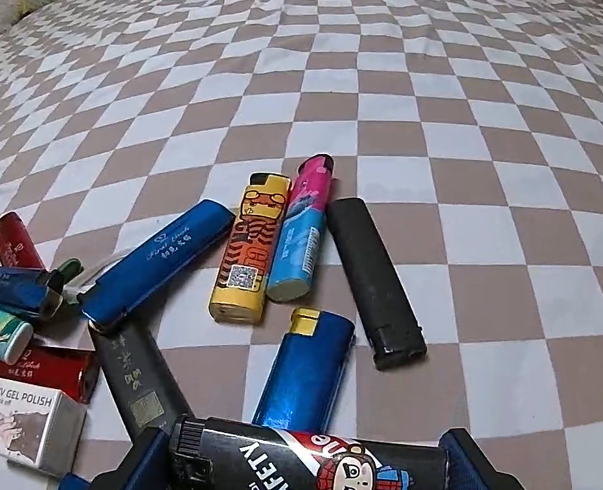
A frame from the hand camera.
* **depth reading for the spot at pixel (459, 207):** 18.7 cm
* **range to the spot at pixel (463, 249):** 16.9 cm
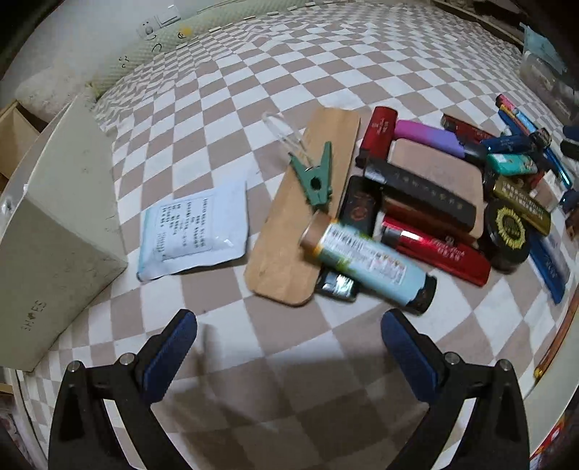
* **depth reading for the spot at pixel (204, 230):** 13.7 cm
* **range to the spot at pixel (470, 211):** 9.2 cm
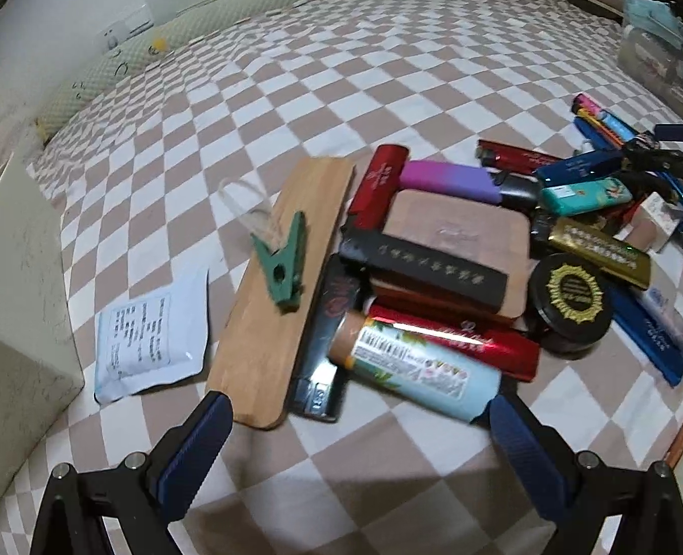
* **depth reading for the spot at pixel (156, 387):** 14.2 cm
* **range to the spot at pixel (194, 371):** 13.8 cm
